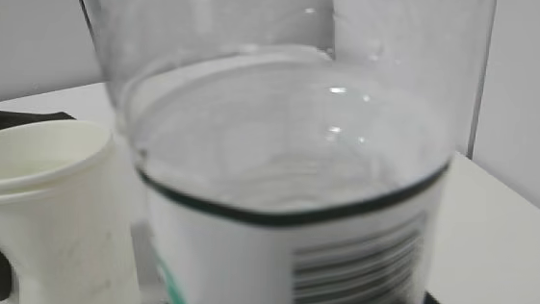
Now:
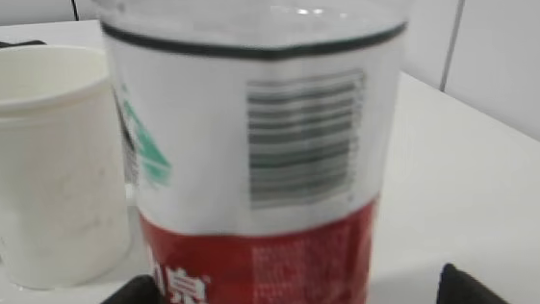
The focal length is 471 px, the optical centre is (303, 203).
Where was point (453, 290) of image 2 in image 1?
on the gripper
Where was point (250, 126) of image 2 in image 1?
moved
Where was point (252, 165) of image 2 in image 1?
moved
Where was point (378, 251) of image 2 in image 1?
out of view
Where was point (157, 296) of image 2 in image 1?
on the gripper
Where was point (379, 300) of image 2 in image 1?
out of view
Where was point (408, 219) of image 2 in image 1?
out of view
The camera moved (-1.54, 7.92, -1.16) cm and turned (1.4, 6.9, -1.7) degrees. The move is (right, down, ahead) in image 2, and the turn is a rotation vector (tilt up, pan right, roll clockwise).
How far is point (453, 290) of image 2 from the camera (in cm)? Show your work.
Same point in image 1: it moves with the camera, so can't triangulate
Estimated depth ≈ 10.7 cm
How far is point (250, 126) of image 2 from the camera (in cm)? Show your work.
Same point in image 1: it moved, so can't triangulate
Estimated depth ≈ 8.7 cm
